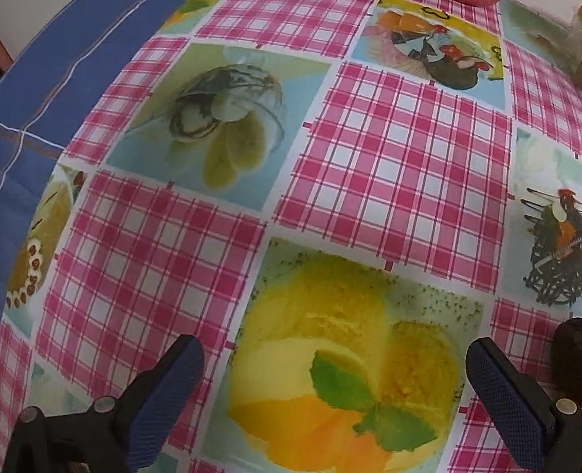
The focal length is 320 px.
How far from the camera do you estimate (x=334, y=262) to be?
14.8cm

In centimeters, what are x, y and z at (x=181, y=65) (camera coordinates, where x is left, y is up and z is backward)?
(8.4, 12.5, -19.8)

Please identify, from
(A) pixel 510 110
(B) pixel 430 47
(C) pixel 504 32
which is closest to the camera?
(A) pixel 510 110

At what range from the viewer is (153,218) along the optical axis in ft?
0.529

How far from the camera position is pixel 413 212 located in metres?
0.154

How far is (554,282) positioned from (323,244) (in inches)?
5.49

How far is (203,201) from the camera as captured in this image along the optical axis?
16.2cm

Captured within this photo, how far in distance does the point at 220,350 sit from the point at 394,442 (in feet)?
0.305

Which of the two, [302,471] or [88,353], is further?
[88,353]

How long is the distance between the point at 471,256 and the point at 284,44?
0.185 m

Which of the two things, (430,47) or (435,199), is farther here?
(430,47)

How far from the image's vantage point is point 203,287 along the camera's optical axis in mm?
148

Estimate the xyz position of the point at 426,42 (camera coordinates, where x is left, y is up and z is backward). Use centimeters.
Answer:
(-9.7, 14.9, -19.0)

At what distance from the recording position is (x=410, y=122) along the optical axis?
170 mm

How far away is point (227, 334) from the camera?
0.461 feet

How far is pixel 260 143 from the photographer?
171 millimetres

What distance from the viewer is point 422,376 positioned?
0.129 meters

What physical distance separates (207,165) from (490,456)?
0.725 ft

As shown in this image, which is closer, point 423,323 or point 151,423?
point 151,423

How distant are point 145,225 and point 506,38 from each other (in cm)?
33.8

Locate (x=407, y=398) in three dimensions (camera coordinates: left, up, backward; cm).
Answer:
(-5.2, -7.6, -12.6)

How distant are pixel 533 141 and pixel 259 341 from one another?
212 millimetres

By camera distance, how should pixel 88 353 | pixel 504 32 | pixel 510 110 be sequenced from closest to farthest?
pixel 88 353 < pixel 510 110 < pixel 504 32
